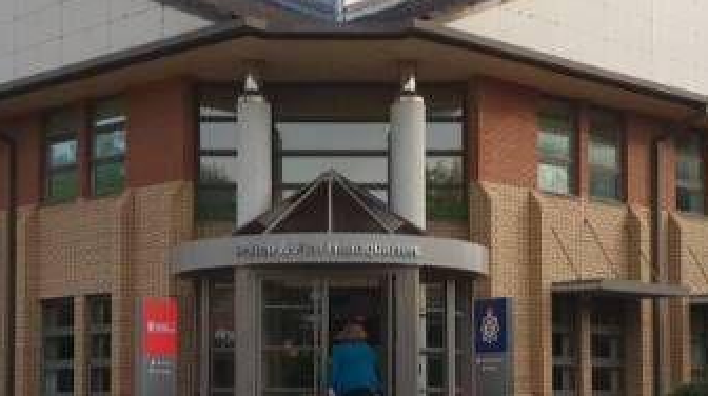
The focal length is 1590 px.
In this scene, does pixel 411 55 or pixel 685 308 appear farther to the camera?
pixel 685 308

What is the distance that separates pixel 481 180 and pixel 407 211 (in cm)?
148

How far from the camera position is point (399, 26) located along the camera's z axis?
21.4 meters

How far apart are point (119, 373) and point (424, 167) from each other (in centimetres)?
557

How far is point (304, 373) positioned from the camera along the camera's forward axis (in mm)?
21221

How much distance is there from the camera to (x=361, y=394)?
794 inches

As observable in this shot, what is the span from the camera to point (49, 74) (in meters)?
24.4

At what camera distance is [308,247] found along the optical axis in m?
20.5

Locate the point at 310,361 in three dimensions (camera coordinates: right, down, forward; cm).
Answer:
(-58, 218, 2121)

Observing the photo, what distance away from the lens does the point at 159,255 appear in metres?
23.5

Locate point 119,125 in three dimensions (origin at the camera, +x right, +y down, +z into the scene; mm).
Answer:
(-3679, -1137, 24916)

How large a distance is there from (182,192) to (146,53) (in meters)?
2.20

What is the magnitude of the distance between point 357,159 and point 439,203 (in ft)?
4.56

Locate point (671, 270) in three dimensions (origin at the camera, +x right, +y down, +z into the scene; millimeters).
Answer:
(5309, 1217, 26559)

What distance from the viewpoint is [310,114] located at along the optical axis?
23753mm

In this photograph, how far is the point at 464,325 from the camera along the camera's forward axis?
74.8ft

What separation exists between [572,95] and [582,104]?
1.08 feet

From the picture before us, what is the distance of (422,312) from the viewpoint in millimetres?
22327

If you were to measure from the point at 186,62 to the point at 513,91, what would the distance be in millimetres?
5063
